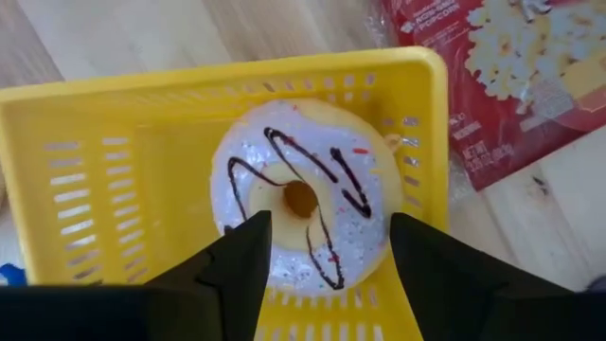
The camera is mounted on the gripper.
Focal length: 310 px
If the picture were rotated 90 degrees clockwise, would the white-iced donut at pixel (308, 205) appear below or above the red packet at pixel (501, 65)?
Above.

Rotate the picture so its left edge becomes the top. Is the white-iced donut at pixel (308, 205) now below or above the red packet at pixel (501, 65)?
Above.

